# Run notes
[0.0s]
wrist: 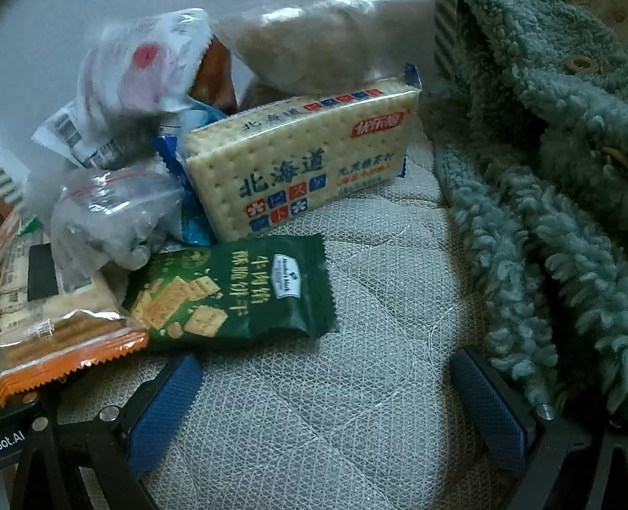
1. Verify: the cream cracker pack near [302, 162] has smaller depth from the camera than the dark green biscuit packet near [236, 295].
No
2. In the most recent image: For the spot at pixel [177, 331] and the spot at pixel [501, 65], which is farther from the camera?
The spot at pixel [501, 65]
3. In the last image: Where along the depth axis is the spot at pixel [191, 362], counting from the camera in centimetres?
About 9.7 centimetres
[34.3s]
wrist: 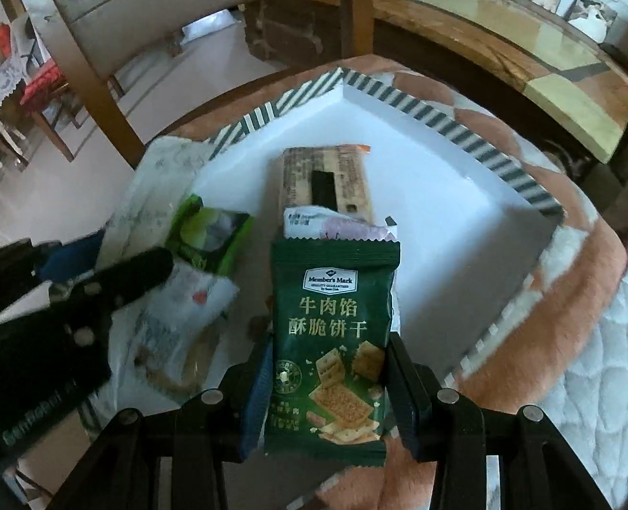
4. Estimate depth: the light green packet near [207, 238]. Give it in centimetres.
About 17.1 centimetres
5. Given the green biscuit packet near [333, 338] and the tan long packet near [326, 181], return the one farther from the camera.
The tan long packet
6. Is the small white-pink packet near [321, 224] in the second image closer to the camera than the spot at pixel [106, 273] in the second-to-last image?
No
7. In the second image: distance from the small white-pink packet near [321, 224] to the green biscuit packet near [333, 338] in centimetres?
About 5.1 centimetres
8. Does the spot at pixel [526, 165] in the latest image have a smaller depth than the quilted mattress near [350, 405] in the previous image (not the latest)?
No
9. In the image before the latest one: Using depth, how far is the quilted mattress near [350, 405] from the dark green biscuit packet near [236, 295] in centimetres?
About 5.7 centimetres
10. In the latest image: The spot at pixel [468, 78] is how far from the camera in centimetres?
About 38.5 centimetres
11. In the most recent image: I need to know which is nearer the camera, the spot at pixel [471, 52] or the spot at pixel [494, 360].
The spot at pixel [494, 360]
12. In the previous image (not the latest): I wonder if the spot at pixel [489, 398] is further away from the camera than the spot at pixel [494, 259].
No
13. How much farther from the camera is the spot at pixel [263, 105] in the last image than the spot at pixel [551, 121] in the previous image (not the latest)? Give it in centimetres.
10.3 centimetres
